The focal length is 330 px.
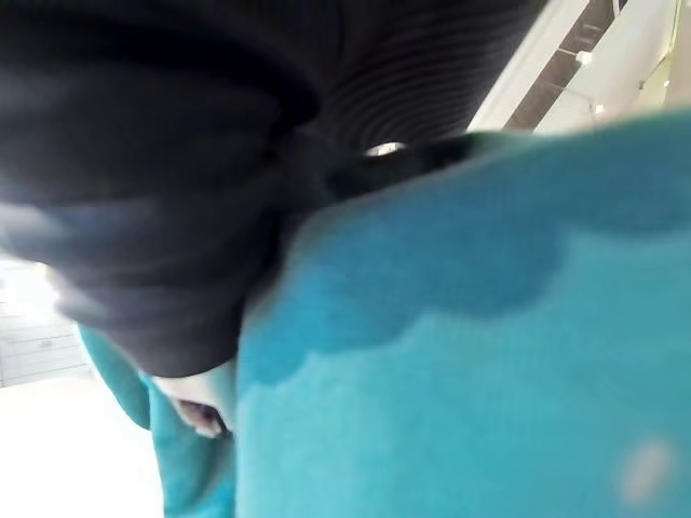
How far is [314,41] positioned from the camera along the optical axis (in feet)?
0.174

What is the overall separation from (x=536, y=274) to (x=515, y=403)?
21 mm

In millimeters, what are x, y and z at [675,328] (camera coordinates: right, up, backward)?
(51, -9, -48)

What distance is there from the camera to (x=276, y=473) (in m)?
0.062

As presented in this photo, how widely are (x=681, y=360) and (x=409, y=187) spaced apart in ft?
0.161

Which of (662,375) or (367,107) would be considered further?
(367,107)

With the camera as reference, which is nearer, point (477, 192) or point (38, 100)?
point (38, 100)

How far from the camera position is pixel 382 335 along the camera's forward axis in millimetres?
60

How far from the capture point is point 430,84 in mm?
82

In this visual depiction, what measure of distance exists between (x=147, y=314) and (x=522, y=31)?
106 millimetres

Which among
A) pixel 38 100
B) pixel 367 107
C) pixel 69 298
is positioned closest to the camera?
pixel 38 100

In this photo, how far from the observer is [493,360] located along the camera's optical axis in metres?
0.055

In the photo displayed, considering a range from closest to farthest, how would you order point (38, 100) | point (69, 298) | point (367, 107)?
point (38, 100) → point (69, 298) → point (367, 107)

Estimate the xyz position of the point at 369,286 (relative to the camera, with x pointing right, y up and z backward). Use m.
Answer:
(0.006, -0.003, -0.061)

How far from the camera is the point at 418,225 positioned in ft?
0.197

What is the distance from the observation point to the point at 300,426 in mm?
63

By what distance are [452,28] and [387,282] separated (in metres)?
0.058

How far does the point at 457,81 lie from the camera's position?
83mm

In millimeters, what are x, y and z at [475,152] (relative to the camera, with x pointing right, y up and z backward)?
(30, 25, -69)

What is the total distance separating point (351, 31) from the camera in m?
0.061

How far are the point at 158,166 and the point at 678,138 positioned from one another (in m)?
0.079

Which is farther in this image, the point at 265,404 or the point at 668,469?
the point at 265,404
